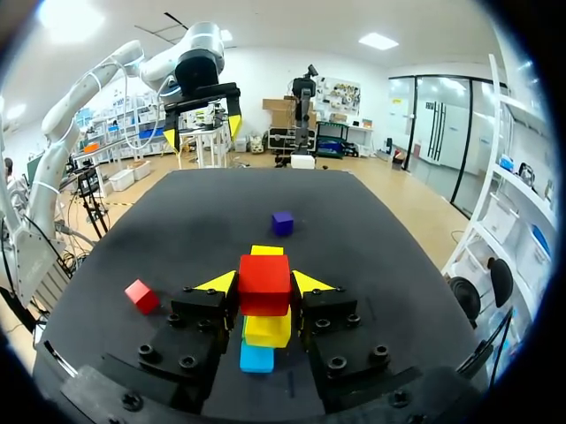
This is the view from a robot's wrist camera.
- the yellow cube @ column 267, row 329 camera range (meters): 0.10
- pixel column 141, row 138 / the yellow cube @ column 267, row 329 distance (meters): 4.98
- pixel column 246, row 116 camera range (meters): 3.84
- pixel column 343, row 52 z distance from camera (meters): 3.01
